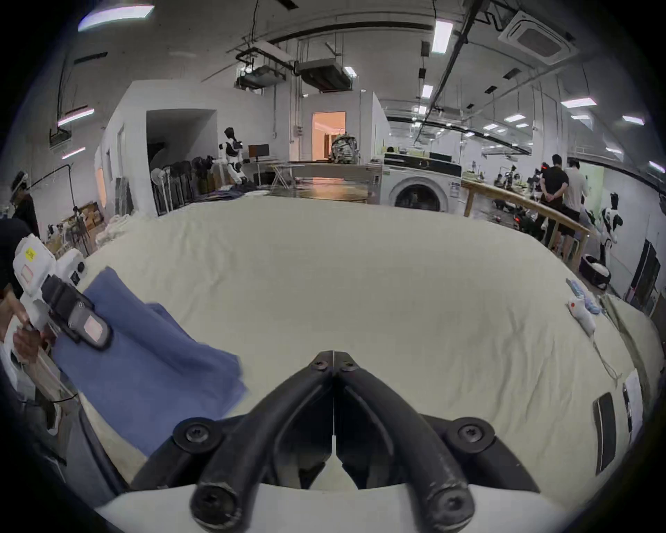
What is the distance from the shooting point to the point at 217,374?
19.6cm

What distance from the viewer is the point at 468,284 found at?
0.36m

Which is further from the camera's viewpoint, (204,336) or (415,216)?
(415,216)

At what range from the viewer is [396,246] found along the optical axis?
510mm

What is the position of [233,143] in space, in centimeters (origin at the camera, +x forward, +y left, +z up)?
(302.2, 192.4, 237.1)

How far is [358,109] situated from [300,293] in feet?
21.96

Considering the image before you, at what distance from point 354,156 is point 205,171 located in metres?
4.05

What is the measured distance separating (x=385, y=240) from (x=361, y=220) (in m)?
0.19

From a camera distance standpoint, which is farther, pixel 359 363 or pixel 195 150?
pixel 195 150

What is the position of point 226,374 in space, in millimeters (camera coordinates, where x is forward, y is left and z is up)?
(199, 133, -135)

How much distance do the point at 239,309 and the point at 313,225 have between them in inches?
15.79

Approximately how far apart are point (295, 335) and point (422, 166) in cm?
139.1

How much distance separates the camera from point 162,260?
41.5cm

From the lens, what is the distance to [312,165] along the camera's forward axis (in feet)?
4.93

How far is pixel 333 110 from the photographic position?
5.04 meters

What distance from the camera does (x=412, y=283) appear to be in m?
0.37

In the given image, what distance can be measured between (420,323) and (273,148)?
22.214 ft

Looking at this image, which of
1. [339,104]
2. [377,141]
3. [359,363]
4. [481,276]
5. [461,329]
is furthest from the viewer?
[377,141]

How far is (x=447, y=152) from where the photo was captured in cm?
596.0

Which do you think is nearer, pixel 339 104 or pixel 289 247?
pixel 289 247

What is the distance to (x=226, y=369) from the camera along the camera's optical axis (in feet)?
0.67

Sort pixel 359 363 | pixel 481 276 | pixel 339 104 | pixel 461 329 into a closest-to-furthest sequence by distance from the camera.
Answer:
pixel 359 363, pixel 461 329, pixel 481 276, pixel 339 104

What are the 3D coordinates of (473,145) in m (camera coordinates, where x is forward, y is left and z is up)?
(5.354, -5.408, 4.646)
